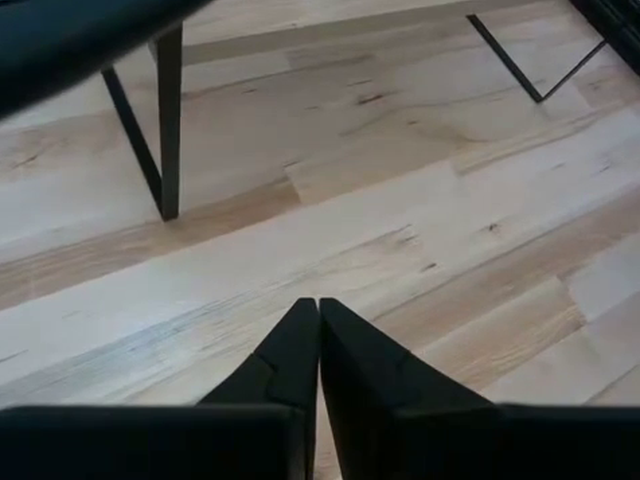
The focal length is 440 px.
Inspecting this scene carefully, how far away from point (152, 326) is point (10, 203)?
0.130 meters

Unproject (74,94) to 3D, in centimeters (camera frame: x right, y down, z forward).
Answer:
(-19.2, -11.4, 32.4)

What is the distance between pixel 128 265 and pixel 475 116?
35.0cm

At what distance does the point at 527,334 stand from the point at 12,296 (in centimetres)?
36.9

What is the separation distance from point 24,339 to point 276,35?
0.227 metres

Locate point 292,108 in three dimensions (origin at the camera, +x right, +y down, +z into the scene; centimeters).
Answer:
(-2.5, -11.4, 37.9)

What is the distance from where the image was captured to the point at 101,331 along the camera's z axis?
262 millimetres

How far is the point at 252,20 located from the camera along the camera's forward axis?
7.93 inches

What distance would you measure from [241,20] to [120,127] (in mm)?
172

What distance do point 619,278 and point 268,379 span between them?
0.435 m

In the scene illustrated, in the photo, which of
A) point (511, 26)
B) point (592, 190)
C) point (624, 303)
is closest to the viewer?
point (624, 303)

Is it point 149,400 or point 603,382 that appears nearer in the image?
point 149,400

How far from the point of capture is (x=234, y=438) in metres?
0.035

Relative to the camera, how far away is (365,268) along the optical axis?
13.22 inches

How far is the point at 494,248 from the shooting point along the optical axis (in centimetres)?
38.0

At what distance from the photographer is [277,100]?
37.8 centimetres

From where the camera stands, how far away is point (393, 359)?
0.240 feet

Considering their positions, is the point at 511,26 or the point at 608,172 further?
the point at 511,26

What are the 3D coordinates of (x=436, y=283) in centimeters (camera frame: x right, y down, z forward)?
(8.9, 3.4, 34.9)

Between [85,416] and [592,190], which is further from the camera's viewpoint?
[592,190]

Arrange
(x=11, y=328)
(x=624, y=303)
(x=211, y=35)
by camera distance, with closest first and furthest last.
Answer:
(x=211, y=35), (x=11, y=328), (x=624, y=303)

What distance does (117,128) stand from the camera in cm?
32.3

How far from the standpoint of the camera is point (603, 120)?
0.496m
